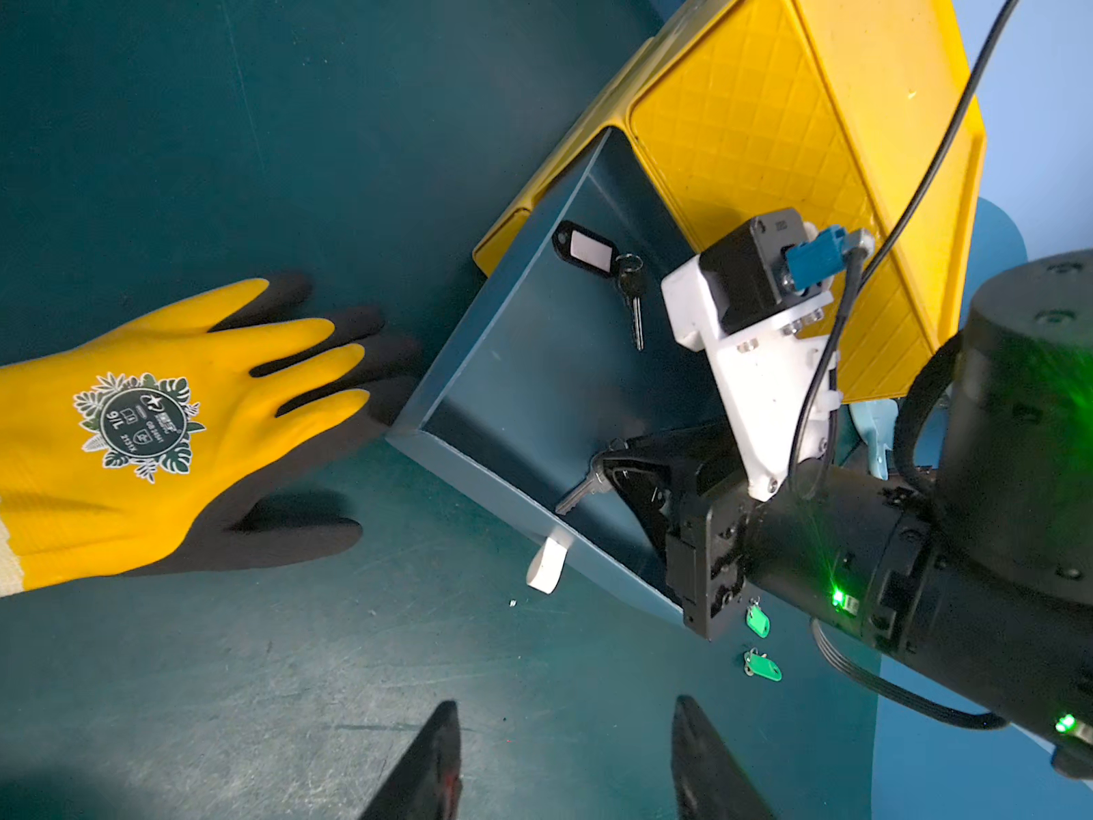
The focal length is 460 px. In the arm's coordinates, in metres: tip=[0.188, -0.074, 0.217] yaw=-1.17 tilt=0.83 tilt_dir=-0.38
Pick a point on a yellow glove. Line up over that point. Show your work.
Yellow glove: at (104, 456)
Where the gripper would land: (345, 561)
Error right in the image ≈ -0.096 m
Error up in the image ≈ 0.052 m
Image right, in the arm's axes = (cos(yaw), sin(yaw)) = (cos(-1.17), sin(-1.17)) = (0.390, -0.921)
Image up, in the arm's axes = (-sin(yaw), cos(yaw)) = (0.921, 0.390)
Move = error right × image right + error up × image up = -0.096 × (0.390, -0.921) + 0.052 × (0.921, 0.390) = (0.010, 0.109) m
New position = tip + move = (0.188, -0.074) + (0.010, 0.109) = (0.198, 0.035) m
Length of the move = √(0.010² + 0.109²) = 0.109 m
Already lined up (within 0.02 m)? 0.109 ≥ 0.02, so no
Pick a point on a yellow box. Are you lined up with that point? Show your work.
Yellow box: at (778, 104)
Where the gripper would land: (345, 561)
Error right in the image ≈ 0.096 m
Error up in the image ≈ 0.168 m
Image right, in the arm's axes = (cos(yaw), sin(yaw)) = (cos(-1.17), sin(-1.17)) = (0.390, -0.921)
Image up, in the arm's axes = (-sin(yaw), cos(yaw)) = (0.921, 0.390)
Move = error right × image right + error up × image up = 0.096 × (0.390, -0.921) + 0.168 × (0.921, 0.390) = (0.192, -0.023) m
New position = tip + move = (0.188, -0.074) + (0.192, -0.023) = (0.380, -0.097) m
Length of the move = √(0.192² + (-0.023)²) = 0.193 m
Lined up (within 0.02 m)? 0.193 ≥ 0.02, so no
